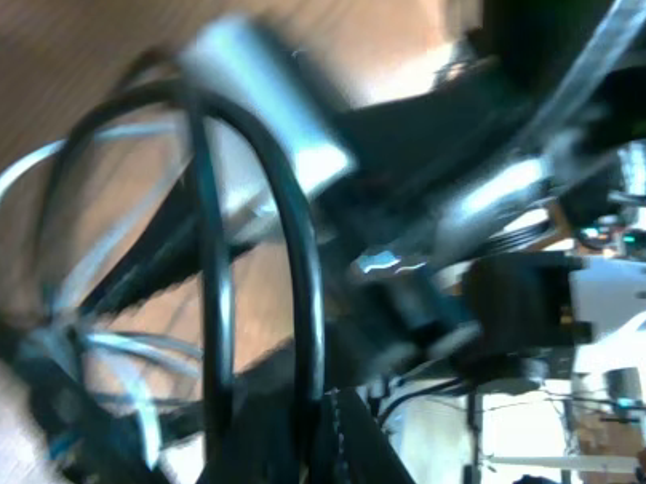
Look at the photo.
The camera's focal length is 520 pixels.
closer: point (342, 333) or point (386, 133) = point (386, 133)
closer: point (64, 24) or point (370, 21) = point (64, 24)
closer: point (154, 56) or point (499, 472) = point (154, 56)
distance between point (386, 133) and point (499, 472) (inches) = 120
